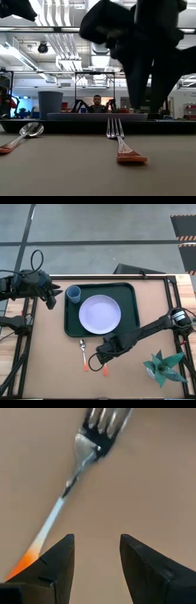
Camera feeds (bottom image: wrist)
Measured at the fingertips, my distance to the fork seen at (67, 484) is 6.3 centimeters.
